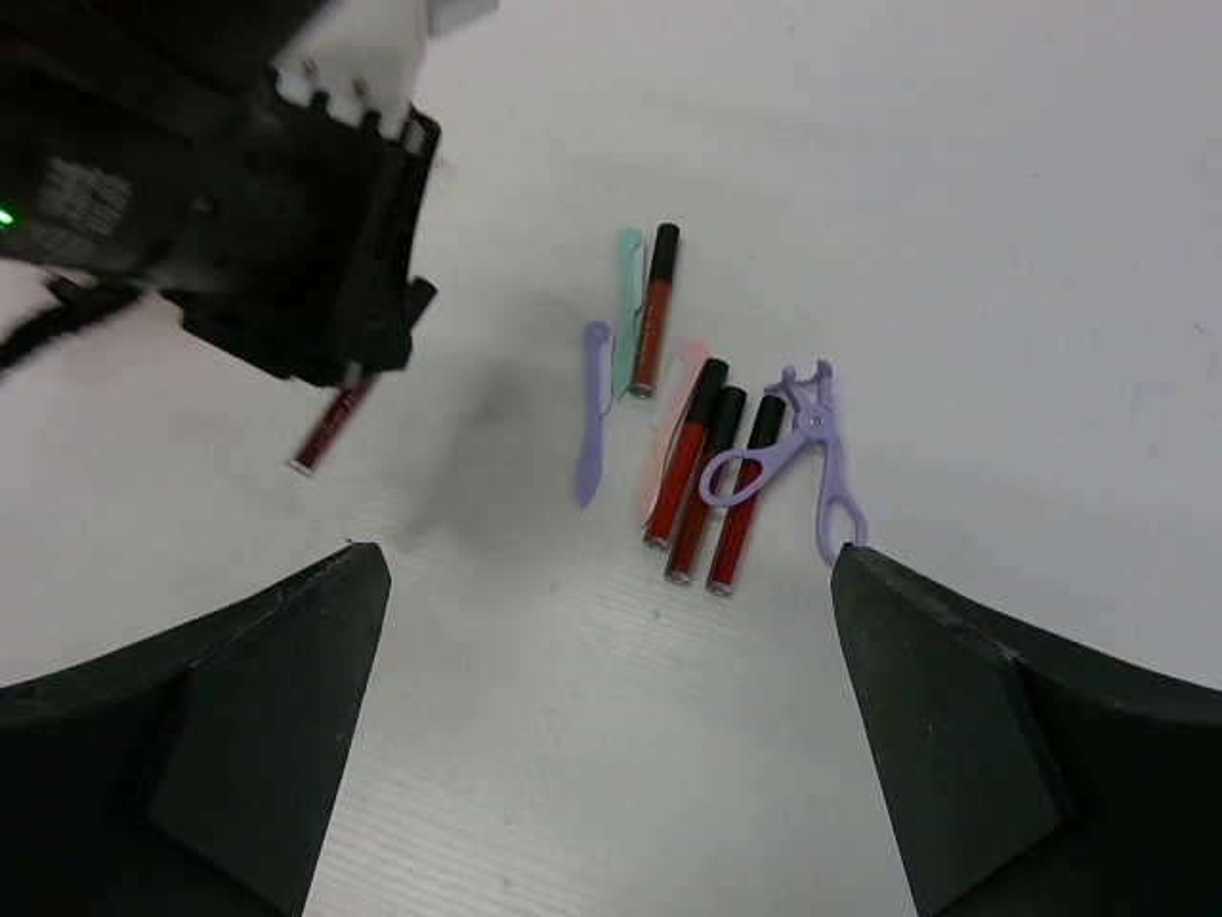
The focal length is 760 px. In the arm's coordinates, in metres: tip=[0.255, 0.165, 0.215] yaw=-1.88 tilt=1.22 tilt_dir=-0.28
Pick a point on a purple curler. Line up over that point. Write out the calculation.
Purple curler: at (812, 415)
Going straight down, the gripper lands at: (648, 664)
Gap right in the image ≈ 0.083 m
Gap up in the image ≈ 0.116 m
Image right, in the arm's axes = (cos(yaw), sin(yaw)) = (cos(-1.88), sin(-1.88)) = (-0.304, -0.953)
Image up, in the arm's axes = (-sin(yaw), cos(yaw)) = (0.953, -0.304)
Move = gap right * image right + gap up * image up = 0.083 * (-0.304, -0.953) + 0.116 * (0.953, -0.304) = (0.085, -0.114) m
Target = tip + move = (0.255, 0.165) + (0.085, -0.114) = (0.340, 0.051) m
Distance to move = sqrt(0.085^2 + (-0.114)^2) = 0.142 m
Lined up before moving (within 0.02 m)? 0.142 >= 0.02, so no
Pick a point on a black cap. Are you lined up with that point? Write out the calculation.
Black cap: at (715, 371)
Going straight down, the gripper lands at: (648, 664)
Gap right in the image ≈ 0.037 m
Gap up in the image ≈ 0.144 m
Image right, in the arm's axes = (cos(yaw), sin(yaw)) = (cos(-1.88), sin(-1.88)) = (-0.304, -0.953)
Image up, in the arm's axes = (-sin(yaw), cos(yaw)) = (0.953, -0.304)
Move = gap right * image right + gap up * image up = 0.037 * (-0.304, -0.953) + 0.144 * (0.953, -0.304) = (0.126, -0.079) m
Target = tip + move = (0.255, 0.165) + (0.126, -0.079) = (0.381, 0.086) m
Distance to move = sqrt(0.126^2 + (-0.079)^2) = 0.149 m
Lined up (within 0.02 m)? 0.149 >= 0.02, so no
